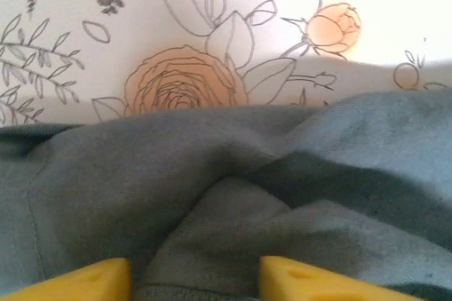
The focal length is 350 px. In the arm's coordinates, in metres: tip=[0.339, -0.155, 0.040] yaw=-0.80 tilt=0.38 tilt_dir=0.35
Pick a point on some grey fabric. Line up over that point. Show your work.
Grey fabric: at (352, 187)
Going straight down, the gripper lands at: (195, 272)
Offset right in the picture ≈ 0.048 m
Offset up in the picture ≈ 0.020 m
Picture right, in the arm's axes = (cos(yaw), sin(yaw)) = (cos(-0.80), sin(-0.80)) = (0.697, -0.717)
Picture up, in the arm's axes = (-sin(yaw), cos(yaw)) = (0.717, 0.697)
Move = offset right * picture right + offset up * picture up = 0.048 * (0.697, -0.717) + 0.020 * (0.717, 0.697) = (0.048, -0.020) m
New position = tip + move = (0.339, -0.155) + (0.048, -0.020) = (0.387, -0.175) m
Distance to move = sqrt(0.048^2 + (-0.020)^2) = 0.052 m
Lined up already (within 0.02 m)? 0.052 >= 0.02, so no
